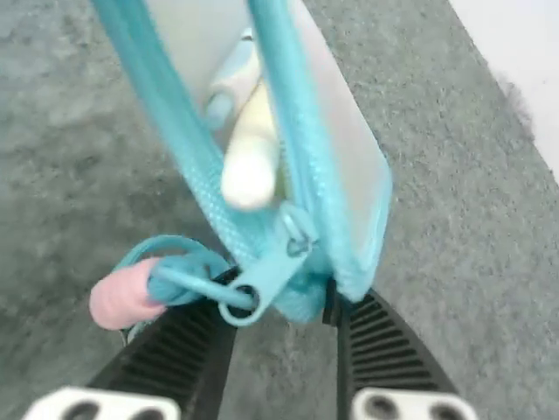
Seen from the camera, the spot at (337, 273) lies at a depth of 105 millimetres.
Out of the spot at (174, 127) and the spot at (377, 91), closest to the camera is the spot at (174, 127).
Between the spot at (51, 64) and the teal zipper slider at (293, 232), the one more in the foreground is the teal zipper slider at (293, 232).
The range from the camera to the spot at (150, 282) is 91 millimetres.
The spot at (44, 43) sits 205 millimetres from the camera.
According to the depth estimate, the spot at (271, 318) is 211 millimetres from the camera.
